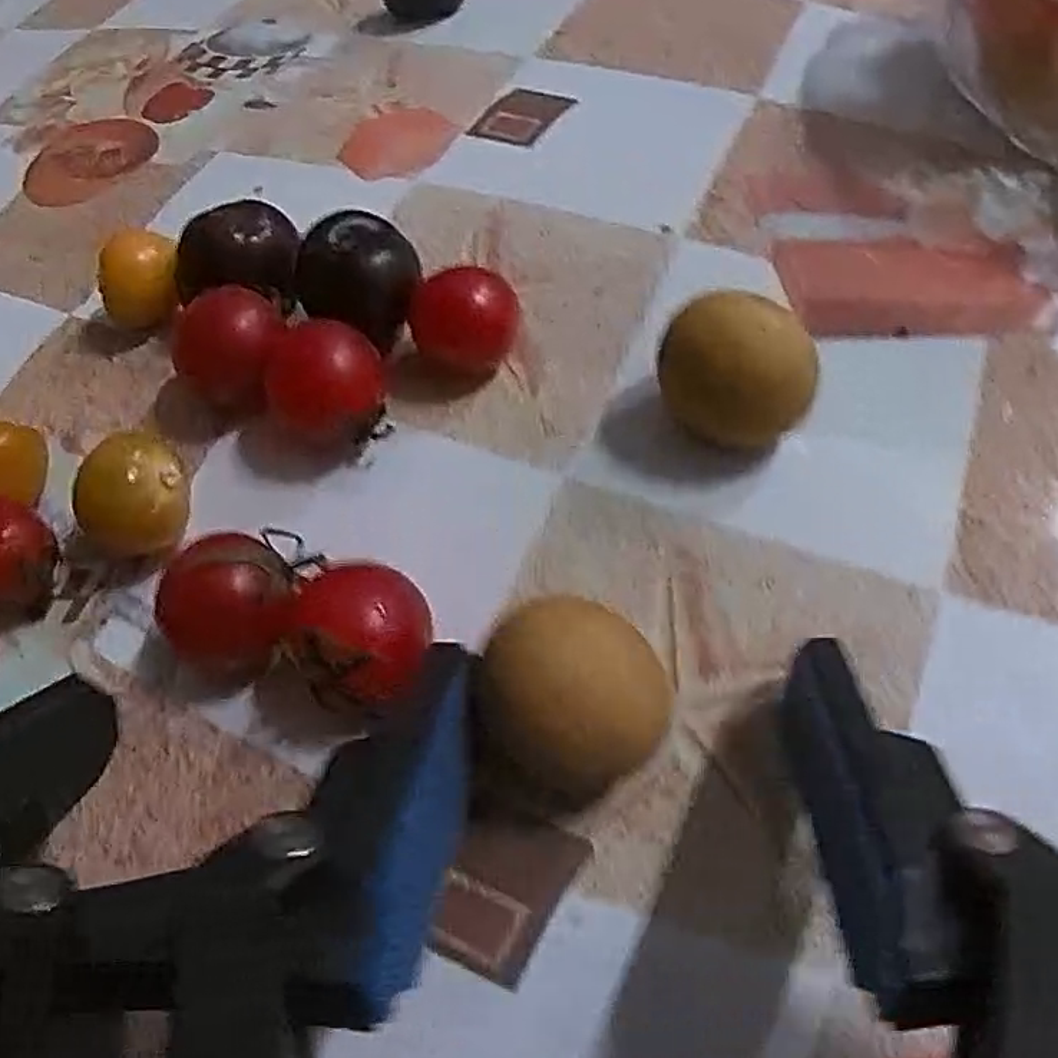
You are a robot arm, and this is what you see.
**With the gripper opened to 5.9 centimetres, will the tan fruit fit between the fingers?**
Yes.

